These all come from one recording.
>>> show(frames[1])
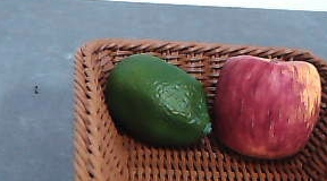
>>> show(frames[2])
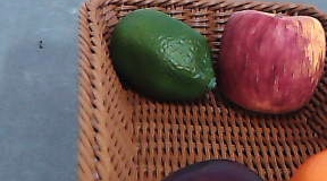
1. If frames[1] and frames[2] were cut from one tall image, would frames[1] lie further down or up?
up
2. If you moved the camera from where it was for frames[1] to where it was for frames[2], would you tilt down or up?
down
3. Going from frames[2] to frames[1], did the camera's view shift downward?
no
